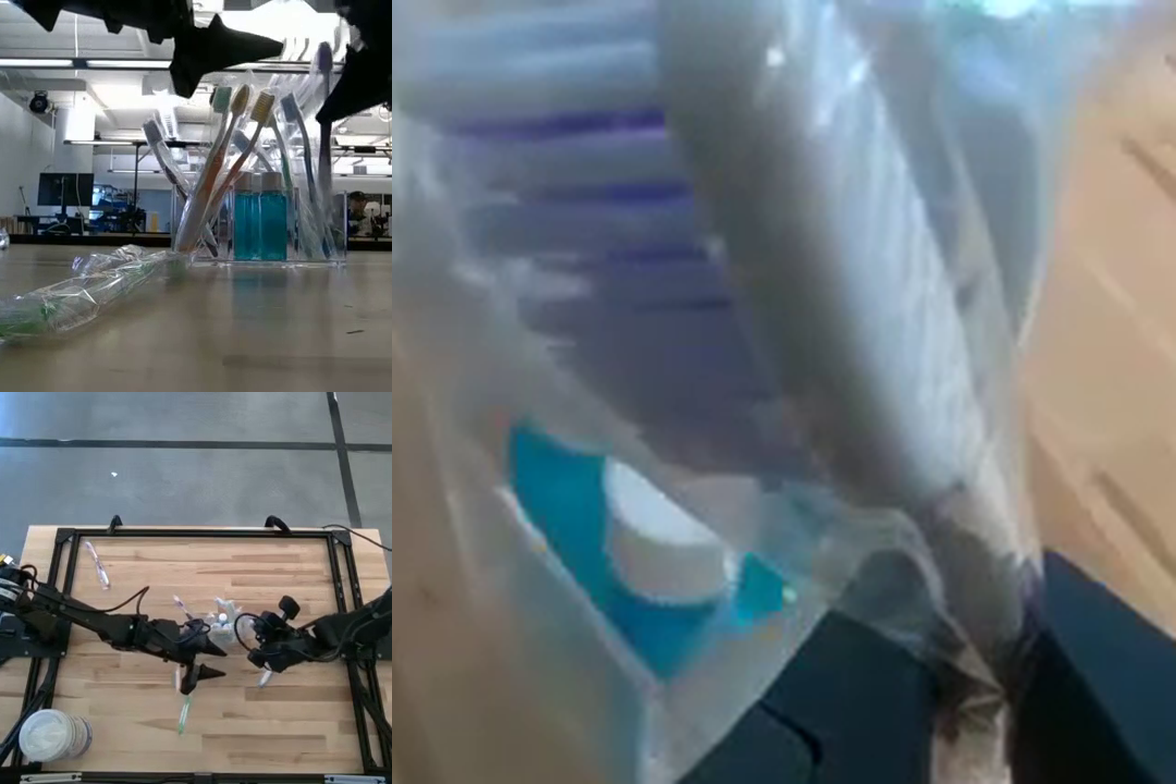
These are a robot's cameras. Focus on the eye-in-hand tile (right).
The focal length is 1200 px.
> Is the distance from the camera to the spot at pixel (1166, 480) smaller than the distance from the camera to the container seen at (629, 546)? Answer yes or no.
no
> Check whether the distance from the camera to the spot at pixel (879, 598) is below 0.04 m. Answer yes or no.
no
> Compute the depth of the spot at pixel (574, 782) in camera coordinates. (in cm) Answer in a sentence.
The spot at pixel (574, 782) sits 24.5 cm from the camera.
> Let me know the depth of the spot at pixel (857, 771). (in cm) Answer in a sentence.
The distance between the lens and the spot at pixel (857, 771) is 6.6 cm.
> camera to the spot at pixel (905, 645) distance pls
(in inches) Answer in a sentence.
The range from the camera to the spot at pixel (905, 645) is 3.3 in.
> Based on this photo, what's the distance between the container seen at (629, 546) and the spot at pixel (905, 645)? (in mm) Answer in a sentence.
Measured in 3D, the distance from the container seen at (629, 546) to the spot at pixel (905, 645) is 102 mm.
